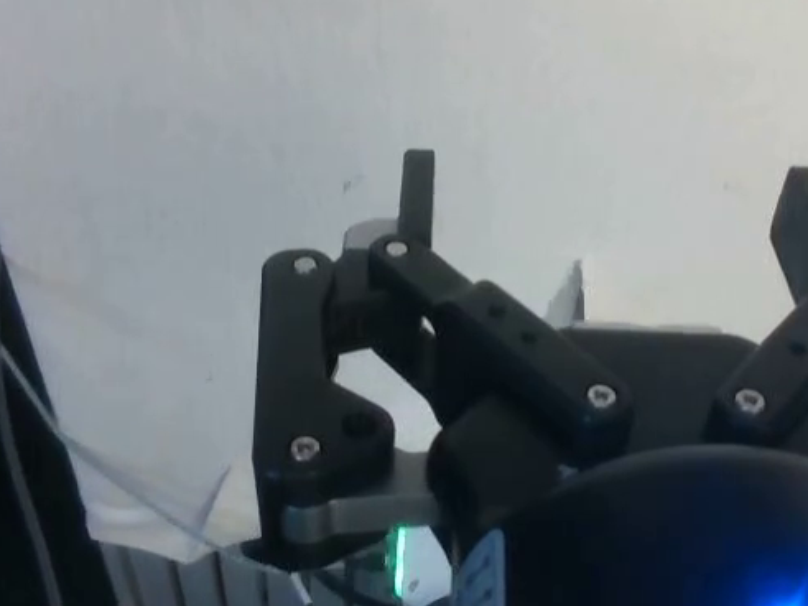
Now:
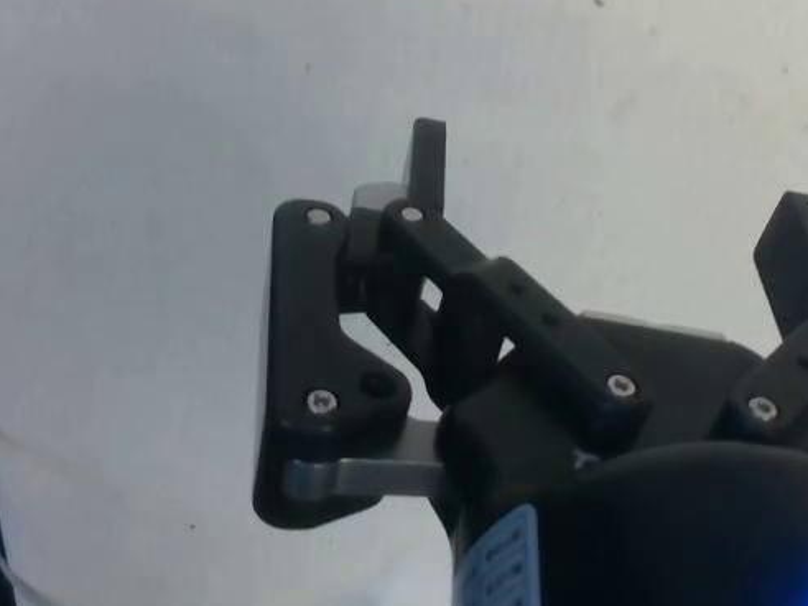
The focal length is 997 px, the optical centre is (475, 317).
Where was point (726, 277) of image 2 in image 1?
[625, 93]
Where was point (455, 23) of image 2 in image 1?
out of view
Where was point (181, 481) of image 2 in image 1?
[190, 335]
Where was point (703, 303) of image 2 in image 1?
[609, 121]
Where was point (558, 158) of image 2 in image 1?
out of view
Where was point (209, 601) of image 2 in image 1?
[235, 449]
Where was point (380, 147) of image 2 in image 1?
[298, 0]
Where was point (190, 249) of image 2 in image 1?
[156, 114]
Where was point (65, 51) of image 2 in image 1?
out of view
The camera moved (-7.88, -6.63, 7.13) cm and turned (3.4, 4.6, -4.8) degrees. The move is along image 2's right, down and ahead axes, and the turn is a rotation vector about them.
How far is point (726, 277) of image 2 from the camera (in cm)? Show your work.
Same point in image 1: (625, 93)
Lens distortion: small
With the camera's turn undone = (625, 93) rotated by (-3.4, -4.6, 4.8) degrees = (558, 166)
Disparity in x = 558 − 726 = -168 px
Pixels from centre = 558 − 475 = 83 px
Depth = (focal length × move right − pixels from centre × move ahead) / disparity = (997 × (-7.88) − 83 × 7.13) / (-168) = (-7856.36 − 591.79) / (-168) = -8448.15 / (-168) = 50.3 cm
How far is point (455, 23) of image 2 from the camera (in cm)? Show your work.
Same point in image 1: out of view, so can't triangulate
Depth ≈ 41.8 cm
